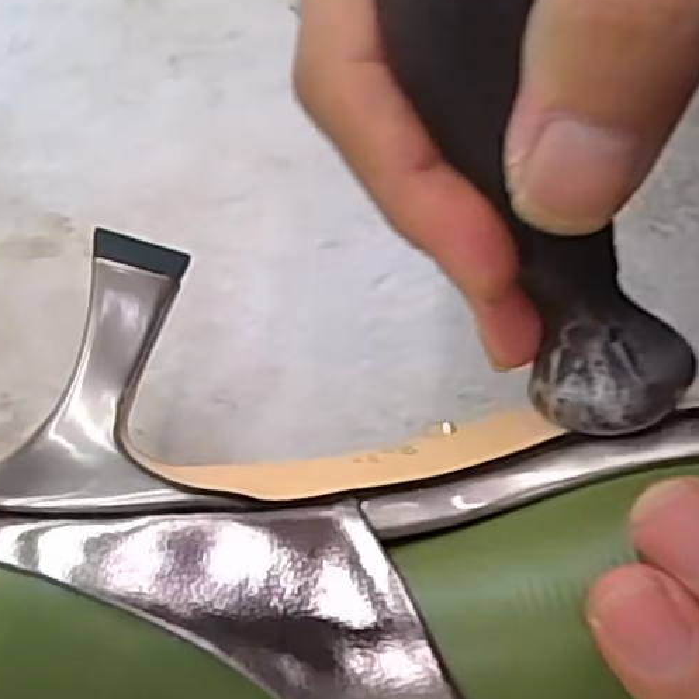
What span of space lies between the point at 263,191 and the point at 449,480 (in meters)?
0.123

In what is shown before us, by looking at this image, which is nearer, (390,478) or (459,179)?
(459,179)

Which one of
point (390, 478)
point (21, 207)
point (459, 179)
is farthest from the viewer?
point (21, 207)

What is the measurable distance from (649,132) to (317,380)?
0.130 m

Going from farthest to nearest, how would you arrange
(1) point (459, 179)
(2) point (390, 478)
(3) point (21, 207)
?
(3) point (21, 207)
(2) point (390, 478)
(1) point (459, 179)

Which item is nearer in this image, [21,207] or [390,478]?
[390,478]

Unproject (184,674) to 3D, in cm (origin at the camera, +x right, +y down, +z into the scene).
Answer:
(-3.0, 5.8, 15.9)

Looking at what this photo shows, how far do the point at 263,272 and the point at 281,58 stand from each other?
0.083m

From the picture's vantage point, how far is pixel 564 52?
0.134m

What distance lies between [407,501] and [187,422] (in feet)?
0.250

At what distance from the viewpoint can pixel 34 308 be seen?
9.64 inches

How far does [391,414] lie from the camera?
0.817 ft

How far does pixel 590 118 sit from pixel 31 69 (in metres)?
0.210

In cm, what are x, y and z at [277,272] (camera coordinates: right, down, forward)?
(-2.2, -2.3, 26.1)

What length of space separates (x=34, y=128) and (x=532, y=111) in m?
0.186

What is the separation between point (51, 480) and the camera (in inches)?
6.67

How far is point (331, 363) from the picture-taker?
253mm

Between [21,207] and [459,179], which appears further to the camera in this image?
[21,207]

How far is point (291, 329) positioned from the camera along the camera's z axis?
25.5cm

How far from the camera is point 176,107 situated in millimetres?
283

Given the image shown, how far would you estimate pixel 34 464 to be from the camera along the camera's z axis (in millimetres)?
172

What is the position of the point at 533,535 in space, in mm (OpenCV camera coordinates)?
(34, 35, 181)

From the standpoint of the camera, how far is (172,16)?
0.301 metres
